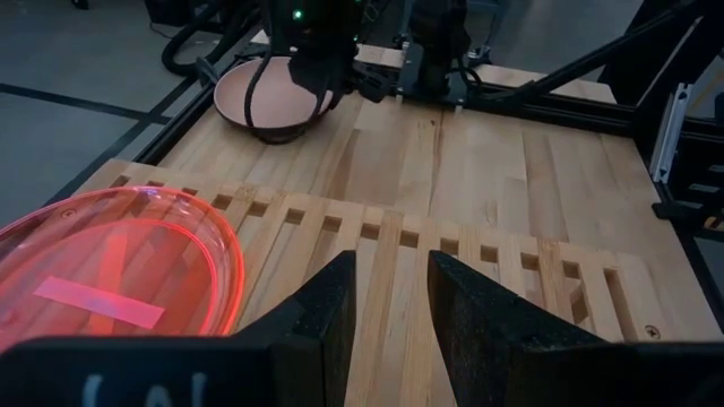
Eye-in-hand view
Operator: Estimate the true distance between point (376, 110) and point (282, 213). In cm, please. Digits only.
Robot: 43
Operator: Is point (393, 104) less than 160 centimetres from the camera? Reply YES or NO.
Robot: YES.
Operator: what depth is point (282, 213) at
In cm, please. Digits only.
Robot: 26
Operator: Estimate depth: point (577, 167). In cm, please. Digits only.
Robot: 58
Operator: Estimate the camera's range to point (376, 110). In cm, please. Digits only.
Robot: 65
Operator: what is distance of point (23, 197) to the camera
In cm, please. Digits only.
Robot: 165
